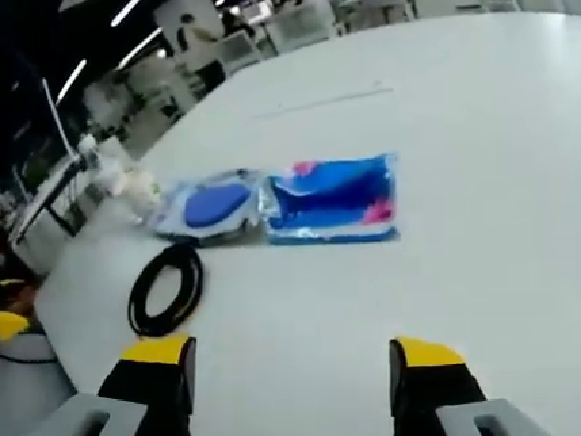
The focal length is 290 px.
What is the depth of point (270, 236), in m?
0.277
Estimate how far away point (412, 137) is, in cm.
30.4
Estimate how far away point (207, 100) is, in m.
0.960
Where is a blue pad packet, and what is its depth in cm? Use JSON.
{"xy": [324, 201], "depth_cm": 27.1}
